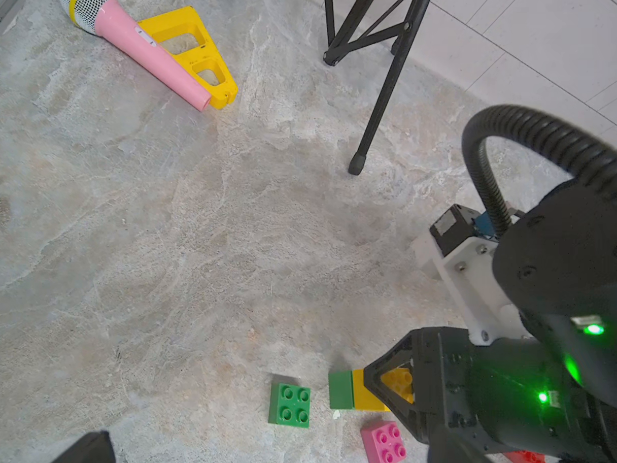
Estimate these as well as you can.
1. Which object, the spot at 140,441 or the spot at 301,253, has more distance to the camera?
The spot at 301,253
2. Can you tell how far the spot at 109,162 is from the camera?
31.1 cm
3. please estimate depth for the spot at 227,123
39.4 cm
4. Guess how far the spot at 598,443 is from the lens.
16.7 cm
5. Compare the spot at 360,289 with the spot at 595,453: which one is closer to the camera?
The spot at 595,453
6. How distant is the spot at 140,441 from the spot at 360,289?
25.5 cm
